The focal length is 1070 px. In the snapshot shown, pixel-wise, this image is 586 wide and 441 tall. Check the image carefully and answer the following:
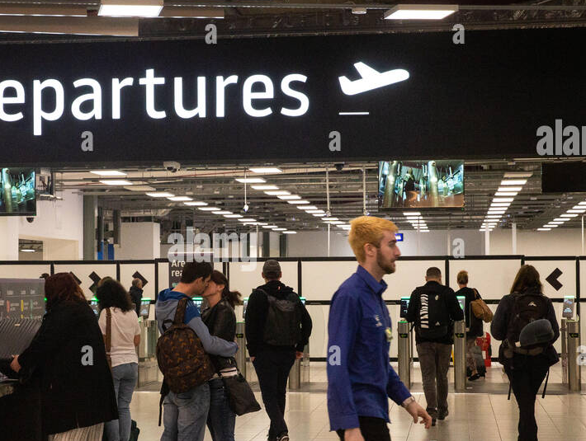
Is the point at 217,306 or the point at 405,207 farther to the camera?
the point at 405,207

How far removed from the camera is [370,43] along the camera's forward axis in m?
6.62

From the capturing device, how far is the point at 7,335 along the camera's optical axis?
723cm

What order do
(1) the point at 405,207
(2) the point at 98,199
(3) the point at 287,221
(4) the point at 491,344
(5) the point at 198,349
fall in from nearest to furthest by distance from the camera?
(5) the point at 198,349 < (1) the point at 405,207 < (4) the point at 491,344 < (2) the point at 98,199 < (3) the point at 287,221

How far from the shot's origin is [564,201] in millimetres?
27425

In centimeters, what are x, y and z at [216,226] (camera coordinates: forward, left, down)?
(3772, 270, 20)

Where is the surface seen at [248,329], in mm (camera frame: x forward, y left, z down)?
(8895, 368, 911)

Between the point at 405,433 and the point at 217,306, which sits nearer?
the point at 217,306

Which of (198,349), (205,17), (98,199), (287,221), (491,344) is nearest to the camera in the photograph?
(198,349)

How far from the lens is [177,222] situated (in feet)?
117

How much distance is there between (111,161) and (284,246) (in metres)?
37.8

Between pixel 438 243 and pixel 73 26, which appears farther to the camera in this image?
pixel 438 243

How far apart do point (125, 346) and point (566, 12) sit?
4.63 metres

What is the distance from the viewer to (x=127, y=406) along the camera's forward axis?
343 inches

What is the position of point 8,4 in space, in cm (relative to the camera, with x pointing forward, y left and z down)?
(657, 175, -133)

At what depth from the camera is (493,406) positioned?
12655 mm

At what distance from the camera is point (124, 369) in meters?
8.32

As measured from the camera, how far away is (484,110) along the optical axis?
654 cm

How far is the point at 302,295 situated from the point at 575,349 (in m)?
5.44

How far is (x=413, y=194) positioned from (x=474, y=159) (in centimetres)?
854

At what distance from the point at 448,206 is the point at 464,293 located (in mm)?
1276

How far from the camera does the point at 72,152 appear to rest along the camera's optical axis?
21.1 ft

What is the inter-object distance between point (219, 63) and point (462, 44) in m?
1.46
